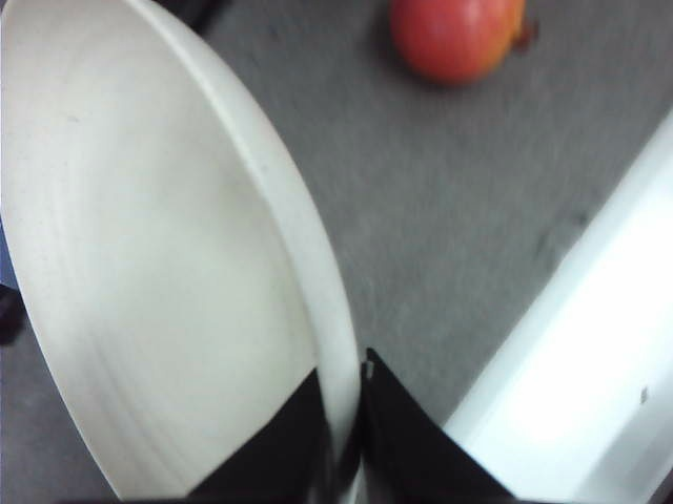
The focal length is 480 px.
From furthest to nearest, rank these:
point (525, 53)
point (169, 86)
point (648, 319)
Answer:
point (525, 53) → point (648, 319) → point (169, 86)

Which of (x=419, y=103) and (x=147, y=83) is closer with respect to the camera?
(x=147, y=83)

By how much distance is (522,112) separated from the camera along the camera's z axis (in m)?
0.319

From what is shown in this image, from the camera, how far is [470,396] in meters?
0.308

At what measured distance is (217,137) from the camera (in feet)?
0.430

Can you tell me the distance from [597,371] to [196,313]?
25.4cm

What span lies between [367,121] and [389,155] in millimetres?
29

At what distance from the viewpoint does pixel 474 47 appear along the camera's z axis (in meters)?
0.275

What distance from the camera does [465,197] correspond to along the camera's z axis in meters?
0.318

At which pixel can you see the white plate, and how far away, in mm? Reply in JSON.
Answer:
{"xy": [158, 274], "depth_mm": 172}

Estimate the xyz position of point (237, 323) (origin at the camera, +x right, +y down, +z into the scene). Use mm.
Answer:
(-36, 23, 152)

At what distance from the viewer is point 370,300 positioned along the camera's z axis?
0.319m

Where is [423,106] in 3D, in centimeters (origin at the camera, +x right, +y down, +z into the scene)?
(5.0, -9.9, 32.7)

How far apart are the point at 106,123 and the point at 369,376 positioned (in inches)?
4.73

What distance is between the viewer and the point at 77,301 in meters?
0.211

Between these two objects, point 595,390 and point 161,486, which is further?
point 595,390

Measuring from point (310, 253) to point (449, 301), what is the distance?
24.0cm

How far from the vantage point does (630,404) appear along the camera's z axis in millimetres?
296
